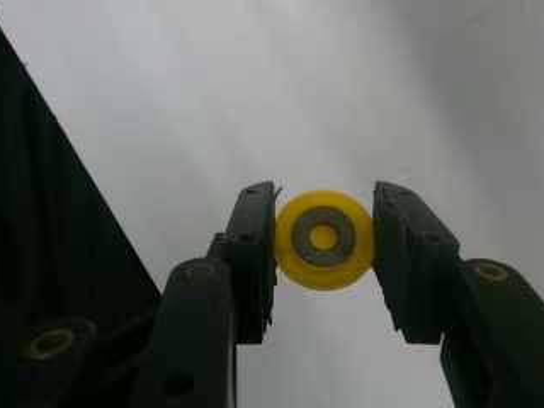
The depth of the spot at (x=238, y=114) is 21.9 cm.
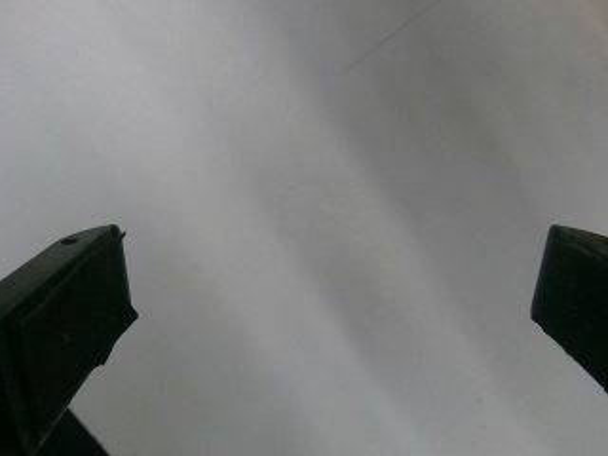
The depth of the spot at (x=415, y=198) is 20.3 cm.
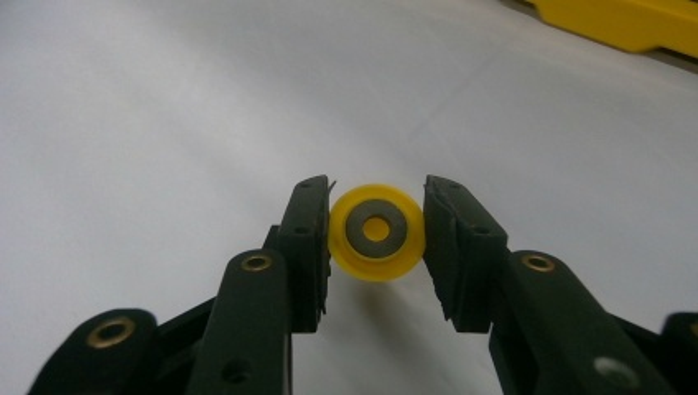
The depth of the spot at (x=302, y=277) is 7.4 cm.
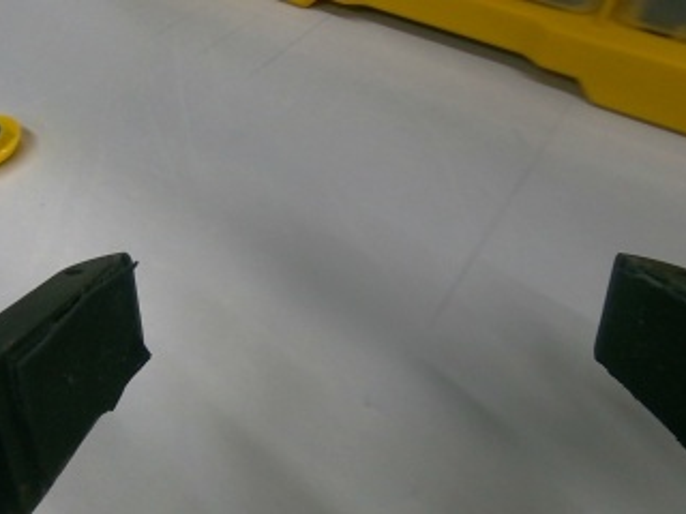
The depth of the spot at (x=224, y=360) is 12.8 cm.
